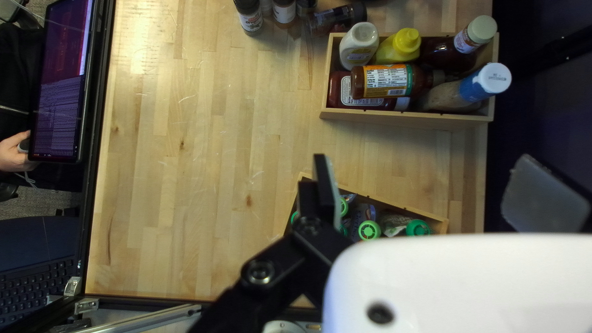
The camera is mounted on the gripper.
> Give me the depth of the white cap at 495,78.
Looks like 42.7 cm.
> i need the depth for the spot at 388,141
Roughly 64.0 cm.
> Say the depth of the spot at 275,228.
It's roughly 63.3 cm from the lens.
